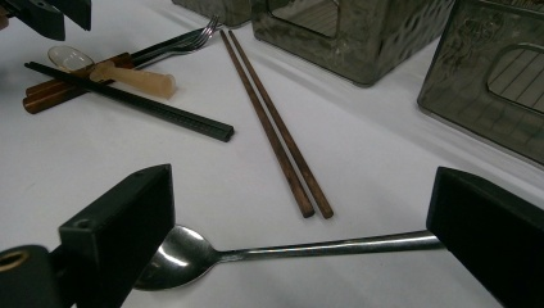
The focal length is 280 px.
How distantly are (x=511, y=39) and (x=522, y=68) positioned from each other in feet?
0.18

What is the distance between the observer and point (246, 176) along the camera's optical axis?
17.9 centimetres

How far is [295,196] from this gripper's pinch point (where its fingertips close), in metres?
0.05

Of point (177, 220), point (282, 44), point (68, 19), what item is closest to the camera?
point (177, 220)

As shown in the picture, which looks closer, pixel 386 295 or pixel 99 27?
pixel 386 295

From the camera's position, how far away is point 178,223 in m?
0.16

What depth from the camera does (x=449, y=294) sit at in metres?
0.12

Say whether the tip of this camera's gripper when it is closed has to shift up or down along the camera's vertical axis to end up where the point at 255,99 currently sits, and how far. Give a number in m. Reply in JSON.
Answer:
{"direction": "up", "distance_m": 0.051}

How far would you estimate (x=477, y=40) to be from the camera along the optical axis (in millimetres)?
155

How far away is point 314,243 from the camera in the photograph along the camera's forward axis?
14.6 centimetres

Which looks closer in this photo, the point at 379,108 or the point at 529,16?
the point at 529,16

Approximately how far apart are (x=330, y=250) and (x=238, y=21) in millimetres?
279

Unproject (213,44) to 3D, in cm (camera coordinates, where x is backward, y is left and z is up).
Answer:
(-30.4, 6.4, 12.0)

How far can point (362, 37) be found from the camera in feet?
0.67

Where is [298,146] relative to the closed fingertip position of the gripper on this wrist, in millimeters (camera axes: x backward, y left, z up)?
(-80, -9, 11)

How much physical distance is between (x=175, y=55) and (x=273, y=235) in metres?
0.23

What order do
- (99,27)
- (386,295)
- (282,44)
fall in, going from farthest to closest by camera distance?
(99,27) > (282,44) > (386,295)

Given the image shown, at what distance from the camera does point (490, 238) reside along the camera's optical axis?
6.9 centimetres

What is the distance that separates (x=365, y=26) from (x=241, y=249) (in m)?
0.17

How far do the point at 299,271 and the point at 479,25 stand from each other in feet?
0.53

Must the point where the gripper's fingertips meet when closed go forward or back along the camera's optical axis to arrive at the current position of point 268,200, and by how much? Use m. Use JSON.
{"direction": "forward", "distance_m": 0.053}

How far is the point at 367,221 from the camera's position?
0.15 meters

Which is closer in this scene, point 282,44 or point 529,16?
point 529,16

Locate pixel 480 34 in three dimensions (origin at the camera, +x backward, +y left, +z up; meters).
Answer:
(-0.153, -0.115, 0.066)

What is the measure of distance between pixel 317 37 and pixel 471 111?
5.00 inches

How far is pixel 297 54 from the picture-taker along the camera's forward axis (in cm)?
26.6

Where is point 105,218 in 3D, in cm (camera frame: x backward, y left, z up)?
(-5.7, 3.4, -1.3)
